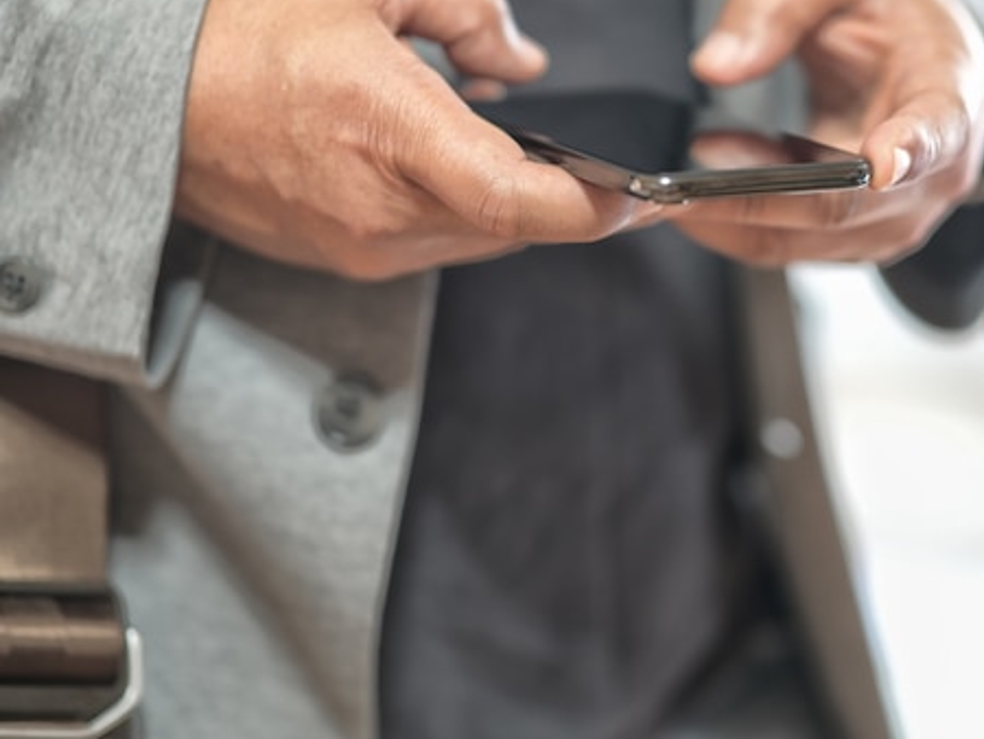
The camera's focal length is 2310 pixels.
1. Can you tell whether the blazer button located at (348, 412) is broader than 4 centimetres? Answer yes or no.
no
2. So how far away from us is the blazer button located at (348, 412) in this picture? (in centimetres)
roughly 73.8 centimetres
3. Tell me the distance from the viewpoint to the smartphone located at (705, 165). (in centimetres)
roughly 66.5 centimetres
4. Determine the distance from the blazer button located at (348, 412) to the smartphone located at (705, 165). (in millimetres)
roughly 154 millimetres
